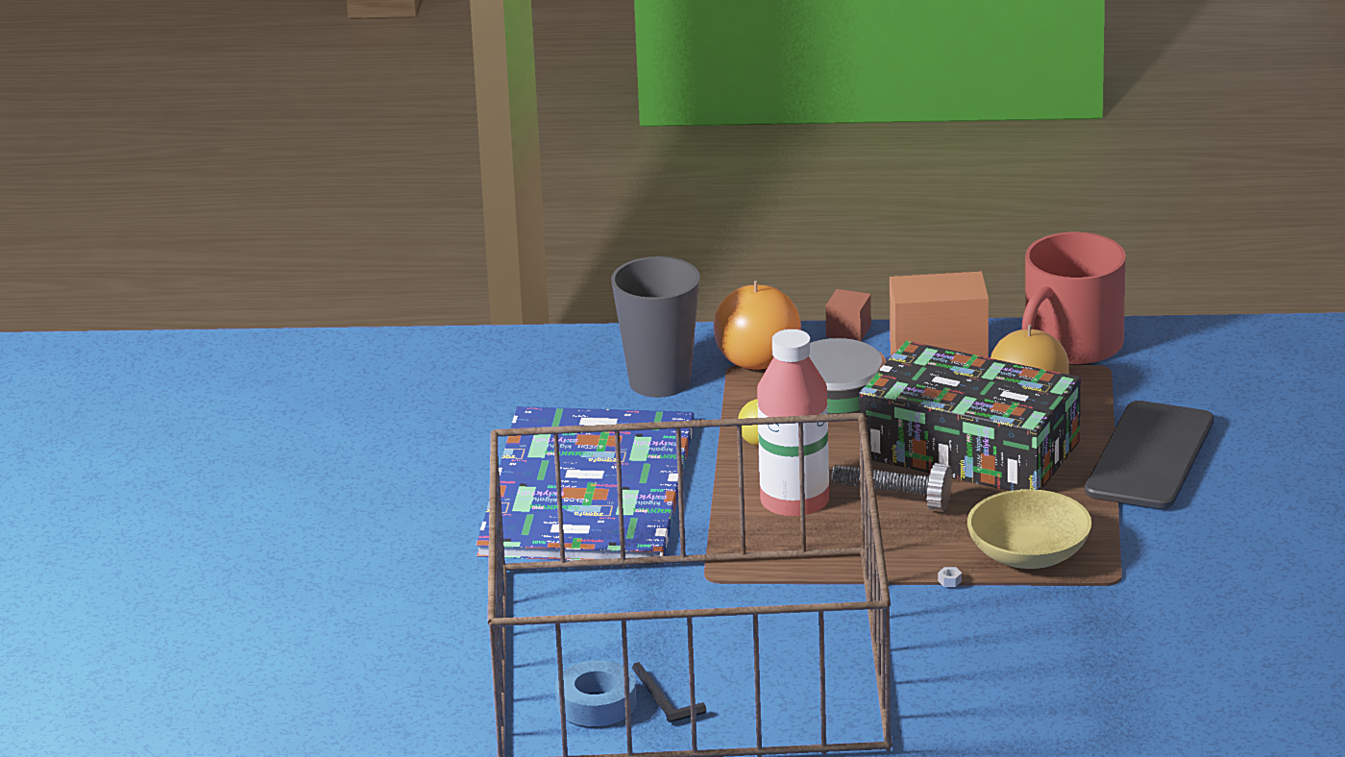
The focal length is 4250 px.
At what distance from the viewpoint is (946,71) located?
567.5 cm

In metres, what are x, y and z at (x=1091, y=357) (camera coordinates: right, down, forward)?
(0.360, -0.018, 3.651)

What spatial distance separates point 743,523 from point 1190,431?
0.411m

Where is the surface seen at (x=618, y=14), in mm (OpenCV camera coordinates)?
(-77, -517, 6046)

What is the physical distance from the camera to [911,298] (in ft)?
11.835

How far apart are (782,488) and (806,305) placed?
1.855 m

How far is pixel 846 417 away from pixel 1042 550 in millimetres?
199

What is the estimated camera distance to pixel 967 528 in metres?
3.428

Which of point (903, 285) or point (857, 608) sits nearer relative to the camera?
point (857, 608)

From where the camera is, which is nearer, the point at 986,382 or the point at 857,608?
the point at 857,608

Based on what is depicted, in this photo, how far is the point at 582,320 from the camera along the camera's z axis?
527.6 centimetres

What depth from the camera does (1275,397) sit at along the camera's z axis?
3598mm

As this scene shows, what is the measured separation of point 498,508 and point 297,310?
6.714 ft

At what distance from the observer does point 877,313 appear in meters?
5.265

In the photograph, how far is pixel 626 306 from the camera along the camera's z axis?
11.774ft

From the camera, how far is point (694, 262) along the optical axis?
539.6 cm

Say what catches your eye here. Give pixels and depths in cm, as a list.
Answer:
- bolt (905, 483): 345.0 cm
- mug (1077, 293): 361.8 cm

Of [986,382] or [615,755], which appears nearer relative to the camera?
[615,755]
